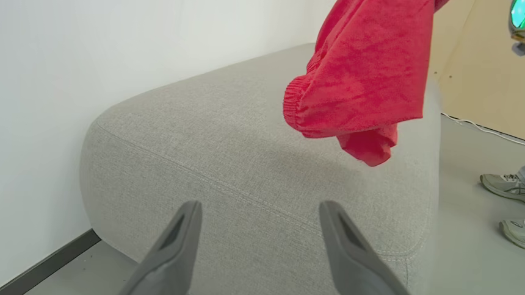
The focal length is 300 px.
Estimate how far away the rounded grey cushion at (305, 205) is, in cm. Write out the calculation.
True span ~ 49.5 cm
Edge pixels: (87, 135), (433, 246)
Span in pixels = sqrt((433 - 87)**2 + (246 - 135)**2) = 363 px
Depth = focal length * true span / span in pixels = 300 * 49.5 / 363 = 40.9 cm
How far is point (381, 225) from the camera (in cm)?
32.9
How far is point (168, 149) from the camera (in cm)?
39.4
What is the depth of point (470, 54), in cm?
147.2
